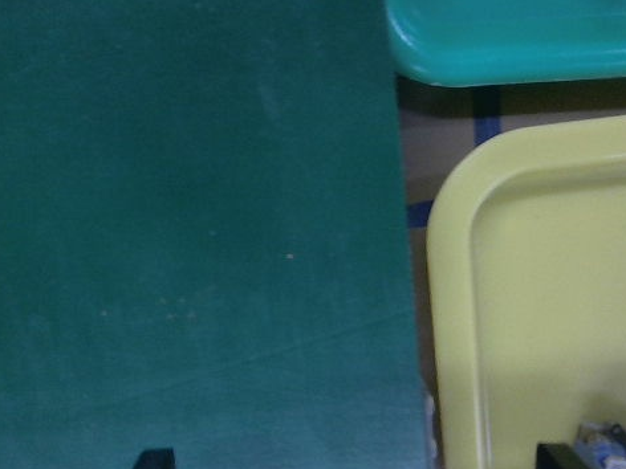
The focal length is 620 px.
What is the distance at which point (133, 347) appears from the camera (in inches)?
6.52

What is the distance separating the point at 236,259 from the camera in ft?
0.530

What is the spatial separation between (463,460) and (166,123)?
159 millimetres

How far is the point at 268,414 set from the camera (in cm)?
17.2

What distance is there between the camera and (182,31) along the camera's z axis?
0.148 meters

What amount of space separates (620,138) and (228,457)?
15.8 cm

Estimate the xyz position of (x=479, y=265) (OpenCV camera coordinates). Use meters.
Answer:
(0.064, 0.012, 0.238)

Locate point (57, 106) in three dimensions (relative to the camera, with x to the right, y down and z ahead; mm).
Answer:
(-62, -31, 151)

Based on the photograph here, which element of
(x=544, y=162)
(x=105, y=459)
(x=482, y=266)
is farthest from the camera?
(x=482, y=266)

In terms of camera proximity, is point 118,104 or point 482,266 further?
point 482,266

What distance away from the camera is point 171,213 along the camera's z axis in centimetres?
15.8

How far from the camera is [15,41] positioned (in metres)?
0.147

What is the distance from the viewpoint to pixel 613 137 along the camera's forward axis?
0.201 meters

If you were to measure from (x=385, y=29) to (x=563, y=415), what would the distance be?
184 mm

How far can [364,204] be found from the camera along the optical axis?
0.523 ft

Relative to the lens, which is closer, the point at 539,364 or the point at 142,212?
the point at 142,212

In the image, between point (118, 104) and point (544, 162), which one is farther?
point (544, 162)

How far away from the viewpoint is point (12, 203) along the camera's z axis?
15.5cm

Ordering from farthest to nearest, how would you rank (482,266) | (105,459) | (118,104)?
(482,266)
(105,459)
(118,104)

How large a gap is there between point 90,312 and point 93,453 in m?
0.042

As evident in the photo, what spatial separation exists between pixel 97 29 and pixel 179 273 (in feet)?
0.207

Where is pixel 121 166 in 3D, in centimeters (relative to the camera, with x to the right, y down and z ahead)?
(-4.8, -1.7, 15.5)

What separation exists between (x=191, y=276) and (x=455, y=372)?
4.13 inches
